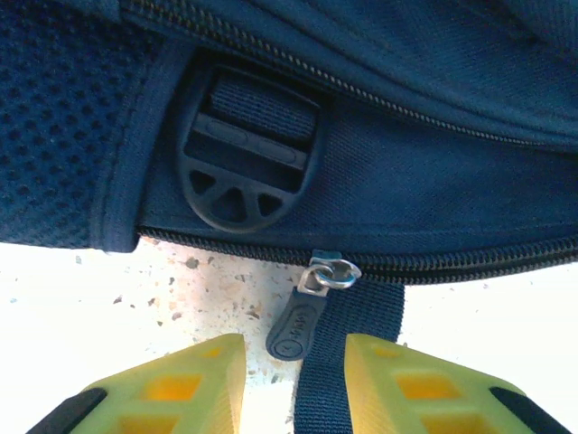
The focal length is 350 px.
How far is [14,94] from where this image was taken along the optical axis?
0.216 feet

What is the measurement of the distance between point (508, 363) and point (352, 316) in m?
0.070

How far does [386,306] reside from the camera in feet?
0.362

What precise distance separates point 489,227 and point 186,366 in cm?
8.3

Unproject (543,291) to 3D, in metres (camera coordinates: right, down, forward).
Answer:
(0.097, 0.027, 0.134)

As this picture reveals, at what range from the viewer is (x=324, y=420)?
112 millimetres

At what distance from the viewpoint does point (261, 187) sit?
0.077m

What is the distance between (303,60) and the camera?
7.1 centimetres

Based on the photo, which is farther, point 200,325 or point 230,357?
point 200,325

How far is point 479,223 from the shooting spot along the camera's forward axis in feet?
0.310

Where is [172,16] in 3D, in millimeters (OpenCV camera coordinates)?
(-21, -37, 64)

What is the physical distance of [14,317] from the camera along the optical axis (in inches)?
3.70

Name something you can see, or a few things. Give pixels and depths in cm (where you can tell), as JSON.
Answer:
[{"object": "black plastic buckle", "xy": [244, 172], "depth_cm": 7.7}, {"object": "navy strap", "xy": [326, 379], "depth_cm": 11.2}, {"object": "metal ring", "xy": [341, 271]}]

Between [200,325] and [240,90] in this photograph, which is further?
[200,325]

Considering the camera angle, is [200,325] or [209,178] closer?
[209,178]

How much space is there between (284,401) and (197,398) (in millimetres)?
59

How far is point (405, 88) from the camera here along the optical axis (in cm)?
7.6

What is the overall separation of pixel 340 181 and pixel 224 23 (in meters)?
0.042
